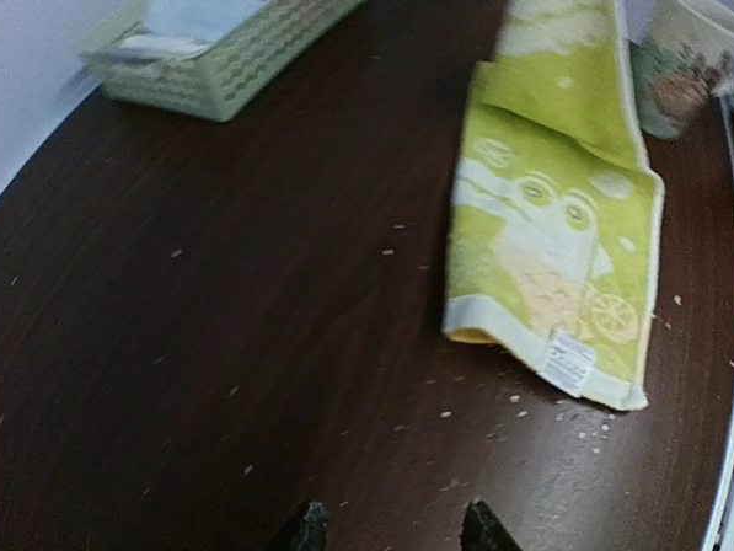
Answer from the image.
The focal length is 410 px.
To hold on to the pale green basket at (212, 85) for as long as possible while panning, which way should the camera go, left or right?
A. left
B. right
A
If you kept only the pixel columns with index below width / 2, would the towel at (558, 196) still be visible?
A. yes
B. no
B
